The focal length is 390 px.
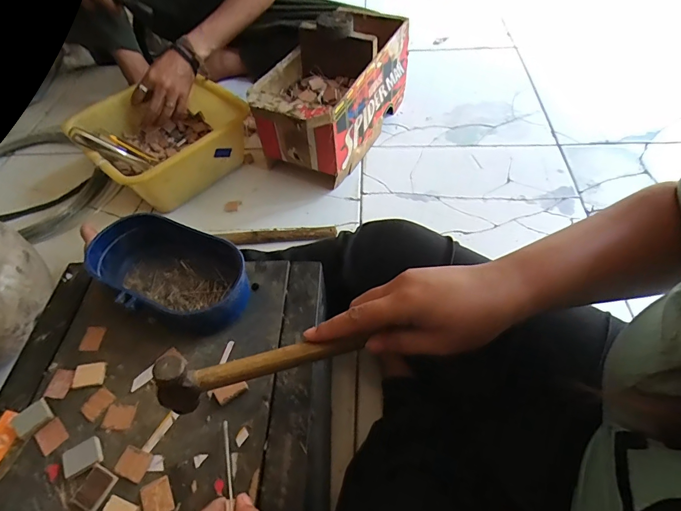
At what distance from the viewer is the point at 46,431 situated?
0.315 meters

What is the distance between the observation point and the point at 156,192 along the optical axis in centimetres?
69.0

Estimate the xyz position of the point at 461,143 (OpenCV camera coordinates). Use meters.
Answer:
(0.255, -0.237, 0.822)

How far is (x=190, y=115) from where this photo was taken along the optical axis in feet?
2.793

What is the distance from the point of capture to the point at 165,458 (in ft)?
0.976

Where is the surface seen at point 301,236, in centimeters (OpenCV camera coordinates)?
(-6.7, -3.3, 67.4)

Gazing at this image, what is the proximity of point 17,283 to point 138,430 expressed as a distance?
0.377 meters

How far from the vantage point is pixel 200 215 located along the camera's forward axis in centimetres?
72.0

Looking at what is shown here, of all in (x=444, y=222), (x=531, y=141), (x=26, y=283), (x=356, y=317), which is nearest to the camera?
(x=356, y=317)

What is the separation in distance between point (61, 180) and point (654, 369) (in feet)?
3.459

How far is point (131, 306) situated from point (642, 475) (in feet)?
1.189

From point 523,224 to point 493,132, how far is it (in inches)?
10.42

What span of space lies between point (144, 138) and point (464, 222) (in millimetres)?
668

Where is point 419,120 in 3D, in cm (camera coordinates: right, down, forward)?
(17.7, -30.2, 87.2)

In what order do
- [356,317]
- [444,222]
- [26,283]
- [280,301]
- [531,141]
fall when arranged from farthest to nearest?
1. [531,141]
2. [444,222]
3. [26,283]
4. [280,301]
5. [356,317]

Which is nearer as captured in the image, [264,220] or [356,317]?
[356,317]

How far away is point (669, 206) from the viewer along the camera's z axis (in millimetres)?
298

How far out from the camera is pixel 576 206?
693 millimetres

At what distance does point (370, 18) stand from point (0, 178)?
33.15 inches

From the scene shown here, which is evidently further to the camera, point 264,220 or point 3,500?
point 264,220

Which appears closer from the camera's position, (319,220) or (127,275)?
(127,275)

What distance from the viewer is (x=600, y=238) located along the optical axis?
29.6cm

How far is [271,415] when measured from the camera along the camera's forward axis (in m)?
0.313
